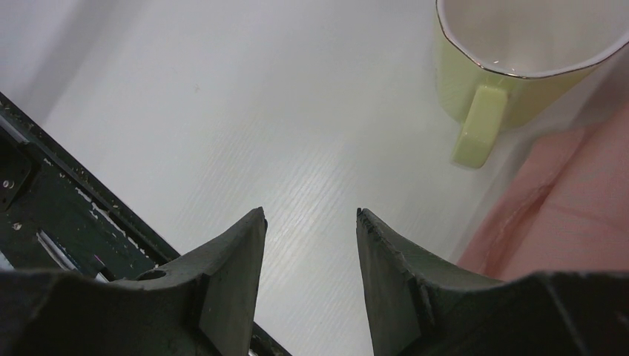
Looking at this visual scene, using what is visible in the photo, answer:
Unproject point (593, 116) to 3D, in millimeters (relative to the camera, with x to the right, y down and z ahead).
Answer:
(196, -44, 222)

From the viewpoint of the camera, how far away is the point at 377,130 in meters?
0.267

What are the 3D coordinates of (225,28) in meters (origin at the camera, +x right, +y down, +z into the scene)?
(-0.091, -0.158, 0.334)

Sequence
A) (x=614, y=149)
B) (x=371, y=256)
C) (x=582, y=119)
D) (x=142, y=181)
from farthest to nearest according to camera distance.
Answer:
(x=142, y=181)
(x=582, y=119)
(x=614, y=149)
(x=371, y=256)

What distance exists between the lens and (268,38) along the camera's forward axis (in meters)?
0.316

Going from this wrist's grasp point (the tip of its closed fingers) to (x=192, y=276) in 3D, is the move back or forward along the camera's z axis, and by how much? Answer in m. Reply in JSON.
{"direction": "back", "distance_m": 0.079}

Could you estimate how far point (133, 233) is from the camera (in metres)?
0.322

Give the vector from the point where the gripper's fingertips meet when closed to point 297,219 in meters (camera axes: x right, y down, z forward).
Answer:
(-0.011, 0.017, 0.125)

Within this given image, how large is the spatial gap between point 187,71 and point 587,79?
1.153ft

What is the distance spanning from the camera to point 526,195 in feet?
0.645

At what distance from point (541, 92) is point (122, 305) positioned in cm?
17.9

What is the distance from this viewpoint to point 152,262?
309 mm

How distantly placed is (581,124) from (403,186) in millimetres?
129

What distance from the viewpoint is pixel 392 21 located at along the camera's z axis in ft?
0.919

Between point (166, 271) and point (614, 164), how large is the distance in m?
0.219

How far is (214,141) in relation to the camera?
1.029 ft

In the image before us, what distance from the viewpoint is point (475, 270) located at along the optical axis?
0.209 m

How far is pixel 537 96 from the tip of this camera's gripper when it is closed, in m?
0.124

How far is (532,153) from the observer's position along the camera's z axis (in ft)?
0.643

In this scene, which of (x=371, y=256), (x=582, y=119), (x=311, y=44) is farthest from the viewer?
(x=311, y=44)

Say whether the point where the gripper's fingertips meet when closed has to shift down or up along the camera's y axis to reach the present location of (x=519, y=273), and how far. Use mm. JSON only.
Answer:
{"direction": "down", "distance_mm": 40}

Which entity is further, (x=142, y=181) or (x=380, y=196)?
(x=142, y=181)

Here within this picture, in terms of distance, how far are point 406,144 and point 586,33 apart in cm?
12.4

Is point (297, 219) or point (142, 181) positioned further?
point (142, 181)

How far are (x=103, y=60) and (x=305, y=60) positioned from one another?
0.260 meters

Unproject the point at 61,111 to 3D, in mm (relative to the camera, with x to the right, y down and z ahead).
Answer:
(-308, -83, 389)

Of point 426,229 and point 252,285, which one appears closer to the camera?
point 252,285
